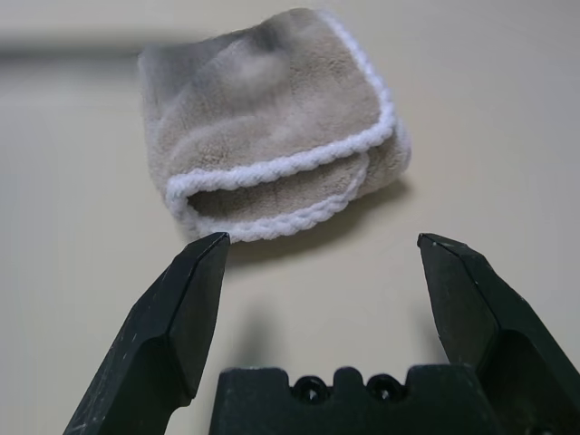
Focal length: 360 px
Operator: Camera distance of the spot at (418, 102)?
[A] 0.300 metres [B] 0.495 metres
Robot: [A]
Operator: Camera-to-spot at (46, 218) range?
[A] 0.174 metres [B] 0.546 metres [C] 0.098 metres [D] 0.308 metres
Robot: [A]
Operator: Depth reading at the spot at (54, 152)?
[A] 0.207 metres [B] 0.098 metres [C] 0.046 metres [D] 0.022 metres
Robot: [A]
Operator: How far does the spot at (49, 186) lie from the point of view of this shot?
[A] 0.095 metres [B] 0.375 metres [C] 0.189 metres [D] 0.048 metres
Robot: [C]
